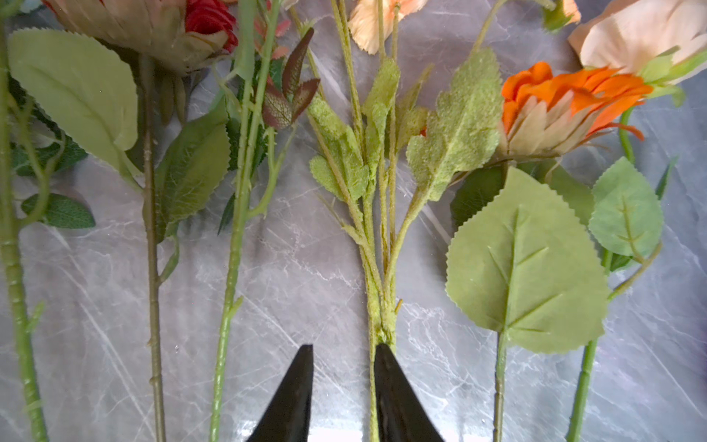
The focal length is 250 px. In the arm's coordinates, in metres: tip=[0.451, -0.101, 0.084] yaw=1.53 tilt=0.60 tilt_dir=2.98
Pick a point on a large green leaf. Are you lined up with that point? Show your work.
Large green leaf: pixel (526, 278)
Going straight down, the gripper lands at: (337, 313)
Gap right in the picture ≈ 0.093 m
Gap up in the picture ≈ 0.025 m
Picture right, in the arm's axes = (cos(yaw), sin(yaw)) = (cos(1.53), sin(1.53)) = (0.041, 0.999)
Picture up, in the arm's axes = (-sin(yaw), cos(yaw)) = (-0.999, 0.041)
Move = gap right × picture right + gap up × picture up = 0.093 × (0.041, 0.999) + 0.025 × (-0.999, 0.041) = (-0.021, 0.094) m
New position = tip + move = (0.451, -0.101) + (-0.021, 0.094) = (0.430, -0.007) m
Distance to move = √((-0.021)² + 0.094²) = 0.096 m
Lined up (within 0.02 m)? 0.096 ≥ 0.02, so no
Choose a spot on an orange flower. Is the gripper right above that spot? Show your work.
Orange flower: pixel (558, 111)
Going straight down, the gripper lands at: (337, 313)
Gap right in the picture ≈ 0.092 m
Gap up in the picture ≈ 0.095 m
Picture right, in the arm's axes = (cos(yaw), sin(yaw)) = (cos(1.53), sin(1.53)) = (0.041, 0.999)
Picture up, in the arm's axes = (-sin(yaw), cos(yaw)) = (-0.999, 0.041)
Move = gap right × picture right + gap up × picture up = 0.092 × (0.041, 0.999) + 0.095 × (-0.999, 0.041) = (-0.091, 0.096) m
New position = tip + move = (0.451, -0.101) + (-0.091, 0.096) = (0.360, -0.005) m
Distance to move = √((-0.091)² + 0.096²) = 0.132 m
Lined up (within 0.02 m)? 0.132 ≥ 0.02, so no
